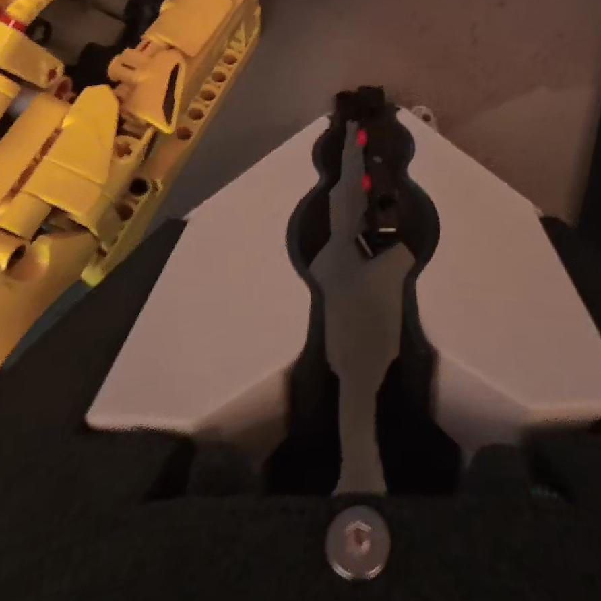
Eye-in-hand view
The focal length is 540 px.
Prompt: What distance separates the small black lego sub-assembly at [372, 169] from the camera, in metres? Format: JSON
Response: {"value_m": 0.17}

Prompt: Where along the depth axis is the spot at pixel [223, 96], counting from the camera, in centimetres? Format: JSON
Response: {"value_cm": 18}

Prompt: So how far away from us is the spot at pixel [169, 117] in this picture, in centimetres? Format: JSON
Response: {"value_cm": 13}

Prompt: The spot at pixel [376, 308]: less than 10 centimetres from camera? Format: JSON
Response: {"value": false}

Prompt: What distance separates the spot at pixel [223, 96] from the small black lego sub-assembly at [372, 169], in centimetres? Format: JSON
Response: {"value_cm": 6}

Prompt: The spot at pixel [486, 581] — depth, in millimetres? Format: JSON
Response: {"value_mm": 53}

